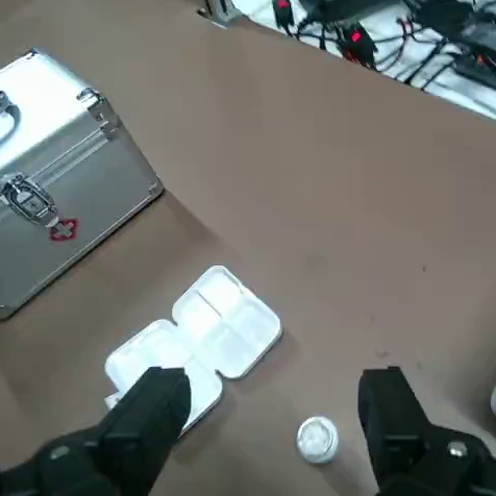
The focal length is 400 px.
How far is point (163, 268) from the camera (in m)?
0.471
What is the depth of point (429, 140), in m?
0.514
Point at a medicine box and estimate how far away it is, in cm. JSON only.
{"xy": [196, 345], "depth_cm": 40.1}
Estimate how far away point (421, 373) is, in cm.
37.0
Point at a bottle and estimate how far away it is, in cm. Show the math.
Location: (316, 438)
Edge pixels: (296, 440), (339, 440)
Span in the image = 339 - 296 = 43 px
True span: about 3.3 cm
Depth = focal length * true span / span in the image = 400 * 3.3 / 43 = 30.7 cm
